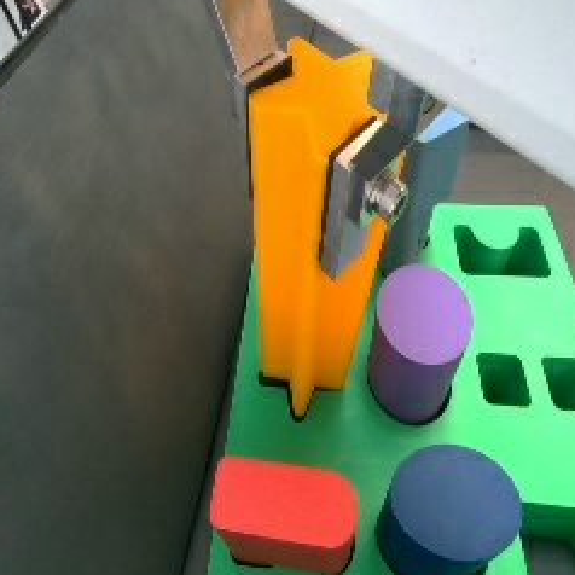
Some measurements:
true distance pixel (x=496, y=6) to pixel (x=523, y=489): 204 mm
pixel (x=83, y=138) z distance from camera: 257 mm
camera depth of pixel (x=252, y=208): 365 mm
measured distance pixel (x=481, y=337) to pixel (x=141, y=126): 274 mm
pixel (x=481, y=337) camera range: 251 mm
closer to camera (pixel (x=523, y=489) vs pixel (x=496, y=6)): pixel (x=496, y=6)
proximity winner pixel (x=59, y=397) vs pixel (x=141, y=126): pixel (x=59, y=397)
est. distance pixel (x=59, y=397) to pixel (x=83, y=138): 134 mm
